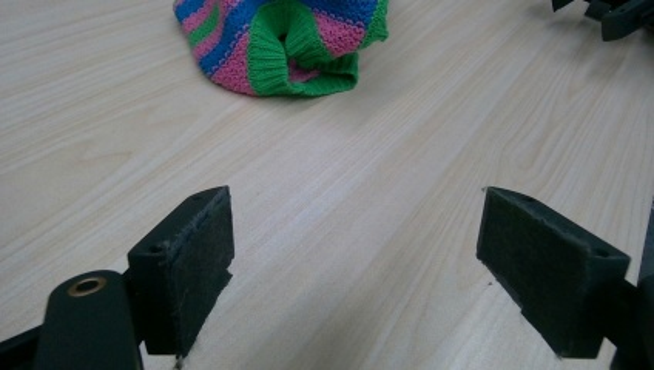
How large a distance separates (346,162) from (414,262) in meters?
0.065

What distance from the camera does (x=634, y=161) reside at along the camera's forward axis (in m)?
0.217

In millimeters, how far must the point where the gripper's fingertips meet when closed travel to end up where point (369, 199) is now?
62

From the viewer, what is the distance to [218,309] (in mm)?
133

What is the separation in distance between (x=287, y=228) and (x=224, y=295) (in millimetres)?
40

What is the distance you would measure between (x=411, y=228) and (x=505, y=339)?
60 mm

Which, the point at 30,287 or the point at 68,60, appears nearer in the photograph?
the point at 30,287

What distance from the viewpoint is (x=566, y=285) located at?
0.066 meters

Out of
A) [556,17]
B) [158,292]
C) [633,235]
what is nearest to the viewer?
[158,292]

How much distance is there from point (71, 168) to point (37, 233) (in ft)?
0.118

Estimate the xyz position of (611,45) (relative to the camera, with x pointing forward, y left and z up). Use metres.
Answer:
(0.311, -0.268, 0.130)

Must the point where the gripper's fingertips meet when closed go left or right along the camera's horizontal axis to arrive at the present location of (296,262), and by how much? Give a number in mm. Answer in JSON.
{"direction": "left", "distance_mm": 23}

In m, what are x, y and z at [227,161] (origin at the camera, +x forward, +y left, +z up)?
(0.178, 0.052, 0.012)

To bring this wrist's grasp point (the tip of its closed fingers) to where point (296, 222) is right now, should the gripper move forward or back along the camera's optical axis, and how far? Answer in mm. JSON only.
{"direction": "forward", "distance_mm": 48}

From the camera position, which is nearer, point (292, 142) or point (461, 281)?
point (461, 281)

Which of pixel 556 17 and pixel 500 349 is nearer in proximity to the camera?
pixel 500 349

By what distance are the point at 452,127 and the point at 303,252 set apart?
0.428 feet

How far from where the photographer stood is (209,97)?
20.5cm

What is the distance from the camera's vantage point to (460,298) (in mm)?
147

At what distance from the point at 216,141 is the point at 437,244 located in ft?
0.421

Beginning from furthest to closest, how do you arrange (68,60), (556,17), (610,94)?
(556,17) → (610,94) → (68,60)

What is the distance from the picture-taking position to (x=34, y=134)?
17.3 cm

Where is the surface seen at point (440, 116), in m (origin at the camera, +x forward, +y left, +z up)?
(0.220, -0.076, 0.045)

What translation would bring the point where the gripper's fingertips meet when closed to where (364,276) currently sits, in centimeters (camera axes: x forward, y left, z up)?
(3.6, -0.7, -3.4)

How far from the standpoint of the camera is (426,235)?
16.4 cm

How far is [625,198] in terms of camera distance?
19.6cm

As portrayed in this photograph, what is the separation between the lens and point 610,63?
29.1 cm
